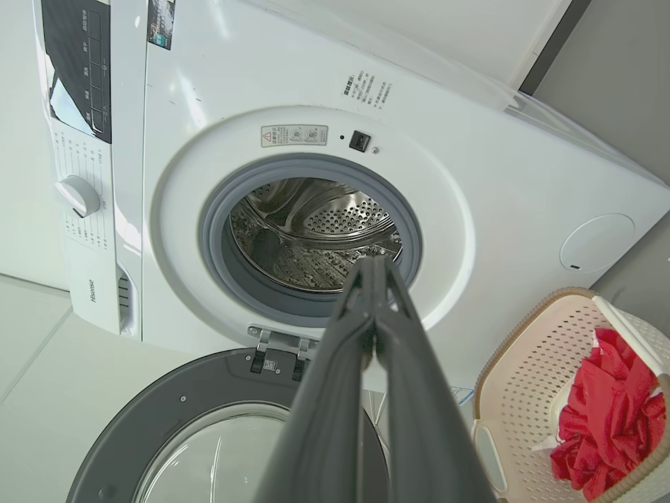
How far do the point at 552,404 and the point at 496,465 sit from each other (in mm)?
159

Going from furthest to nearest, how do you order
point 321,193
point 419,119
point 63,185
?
1. point 321,193
2. point 63,185
3. point 419,119

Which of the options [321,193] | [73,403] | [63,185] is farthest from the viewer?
[73,403]

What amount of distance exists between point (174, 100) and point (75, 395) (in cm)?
116.0

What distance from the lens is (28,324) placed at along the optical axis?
51.45 inches

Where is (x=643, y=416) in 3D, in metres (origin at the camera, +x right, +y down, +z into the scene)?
(0.360, 0.195, 0.364)

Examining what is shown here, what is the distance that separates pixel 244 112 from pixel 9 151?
1.156 metres

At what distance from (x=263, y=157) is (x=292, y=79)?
0.110 metres

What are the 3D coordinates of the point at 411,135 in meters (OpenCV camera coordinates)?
(0.088, -0.135, 0.397)

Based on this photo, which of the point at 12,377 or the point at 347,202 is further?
the point at 12,377

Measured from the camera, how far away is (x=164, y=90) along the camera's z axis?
39.3 centimetres

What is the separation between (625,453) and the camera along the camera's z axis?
373 mm

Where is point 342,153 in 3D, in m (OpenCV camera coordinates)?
(0.008, -0.124, 0.440)

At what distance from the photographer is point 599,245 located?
0.484 m

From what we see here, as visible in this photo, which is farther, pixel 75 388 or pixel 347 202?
pixel 75 388

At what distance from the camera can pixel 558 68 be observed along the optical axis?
2.661 feet

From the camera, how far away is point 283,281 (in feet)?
2.265

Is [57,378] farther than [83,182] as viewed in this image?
Yes

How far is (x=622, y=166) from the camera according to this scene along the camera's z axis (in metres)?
0.411

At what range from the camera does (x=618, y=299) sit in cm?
51.6

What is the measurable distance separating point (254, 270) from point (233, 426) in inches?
10.11

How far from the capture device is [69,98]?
0.416 m

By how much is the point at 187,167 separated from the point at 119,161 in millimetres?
82
